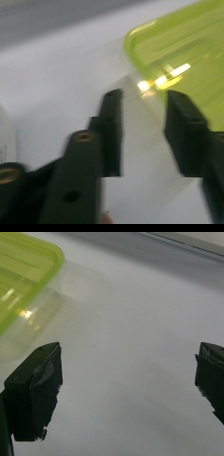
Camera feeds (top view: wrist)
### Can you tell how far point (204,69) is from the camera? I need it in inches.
8.0

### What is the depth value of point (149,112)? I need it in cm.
18.7

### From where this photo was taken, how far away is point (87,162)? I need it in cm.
6.4

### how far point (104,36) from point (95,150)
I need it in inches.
6.8

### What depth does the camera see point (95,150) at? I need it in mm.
69

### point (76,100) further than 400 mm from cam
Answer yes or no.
No

